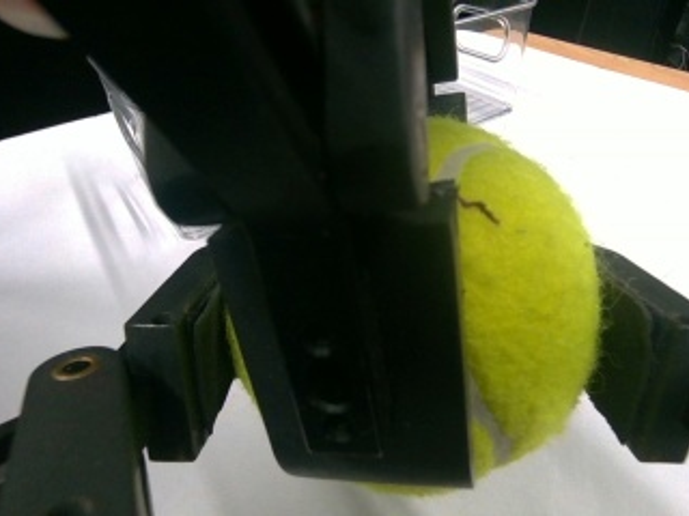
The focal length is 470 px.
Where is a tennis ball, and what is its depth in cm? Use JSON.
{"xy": [526, 259], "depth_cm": 6.4}
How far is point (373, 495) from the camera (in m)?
0.14
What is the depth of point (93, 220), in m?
0.25
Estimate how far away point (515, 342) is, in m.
0.06
